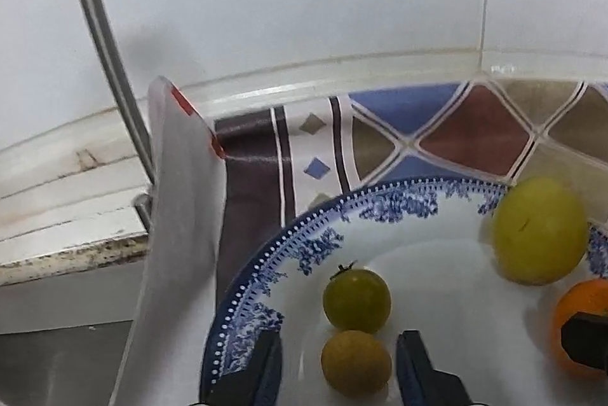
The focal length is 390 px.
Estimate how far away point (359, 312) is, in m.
0.156
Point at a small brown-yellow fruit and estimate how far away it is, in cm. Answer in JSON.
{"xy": [356, 362], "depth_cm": 13.9}
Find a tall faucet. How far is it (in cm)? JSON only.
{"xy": [88, 1], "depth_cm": 11.1}
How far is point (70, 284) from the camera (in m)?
0.226
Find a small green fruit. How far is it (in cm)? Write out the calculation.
Position in the image: (357, 300)
Edges: (323, 295), (391, 304)
Size in pixels = √((391 − 323)² + (304 − 295)²) = 69 px
Physical size ≈ 2.9 cm
Depth = focal length × physical size / size in pixels = 390 × 2.9 / 69 = 16.4 cm
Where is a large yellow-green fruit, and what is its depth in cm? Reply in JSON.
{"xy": [538, 230], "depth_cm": 15.3}
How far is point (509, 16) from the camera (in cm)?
23.4
